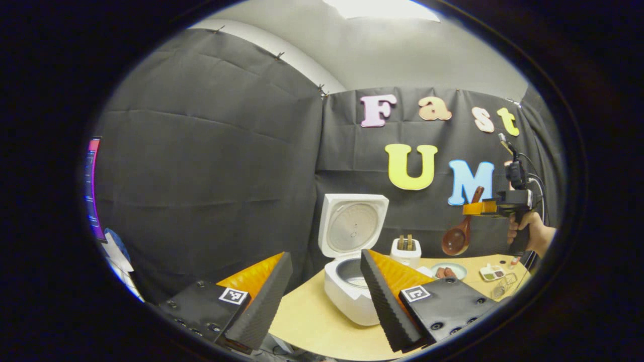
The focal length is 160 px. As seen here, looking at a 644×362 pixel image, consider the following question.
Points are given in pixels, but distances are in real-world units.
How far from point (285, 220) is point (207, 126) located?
0.798m

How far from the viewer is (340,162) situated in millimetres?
1215

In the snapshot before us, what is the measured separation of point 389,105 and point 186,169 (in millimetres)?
1400

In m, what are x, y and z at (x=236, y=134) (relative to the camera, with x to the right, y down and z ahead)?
(-0.447, -0.293, 0.715)

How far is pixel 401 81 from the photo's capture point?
2186 millimetres

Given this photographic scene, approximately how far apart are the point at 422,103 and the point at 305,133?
971 mm

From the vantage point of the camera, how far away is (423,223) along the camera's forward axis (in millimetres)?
870

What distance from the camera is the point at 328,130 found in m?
1.317

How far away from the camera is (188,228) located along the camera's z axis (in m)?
0.512

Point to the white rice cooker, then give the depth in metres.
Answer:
[349,286], 0.398 metres

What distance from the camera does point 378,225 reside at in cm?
61.1

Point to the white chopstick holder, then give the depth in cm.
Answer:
(405, 255), 55.9 cm

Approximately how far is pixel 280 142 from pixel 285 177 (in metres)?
0.258

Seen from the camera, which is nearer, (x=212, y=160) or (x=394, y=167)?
(x=212, y=160)

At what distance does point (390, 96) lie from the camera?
1046 millimetres

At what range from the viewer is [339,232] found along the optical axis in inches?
21.85

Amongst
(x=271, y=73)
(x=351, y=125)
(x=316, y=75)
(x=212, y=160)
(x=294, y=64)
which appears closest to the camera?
(x=212, y=160)

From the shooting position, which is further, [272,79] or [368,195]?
[272,79]

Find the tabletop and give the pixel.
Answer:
(322, 322)

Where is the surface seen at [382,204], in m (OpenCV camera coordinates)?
(0.225, 0.085, 0.571)
